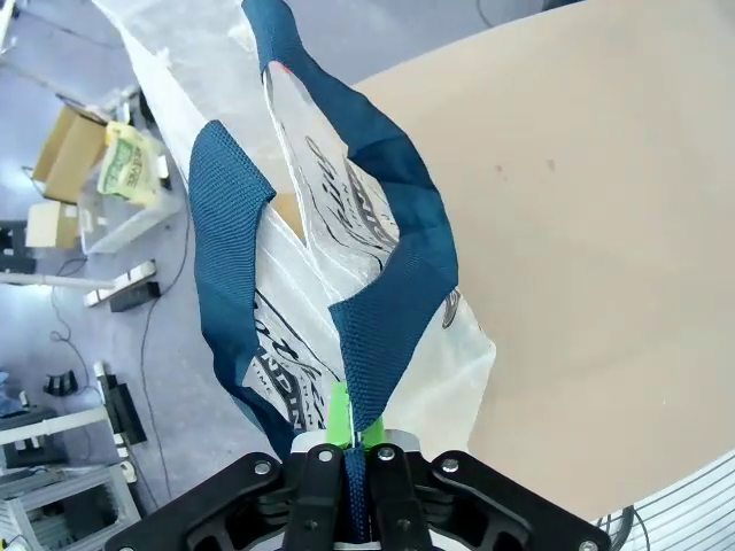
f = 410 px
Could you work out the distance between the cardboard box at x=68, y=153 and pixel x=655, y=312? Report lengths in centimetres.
~231.7 cm

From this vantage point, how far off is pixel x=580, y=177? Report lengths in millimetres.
Estimated at 407 mm.

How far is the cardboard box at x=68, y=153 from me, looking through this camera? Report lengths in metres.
Around 1.581 m.

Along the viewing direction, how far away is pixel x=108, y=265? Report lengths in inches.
Roughly 77.8 in from the viewpoint.

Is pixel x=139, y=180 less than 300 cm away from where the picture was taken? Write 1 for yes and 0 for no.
1

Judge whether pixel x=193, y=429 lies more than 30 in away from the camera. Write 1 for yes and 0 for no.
1

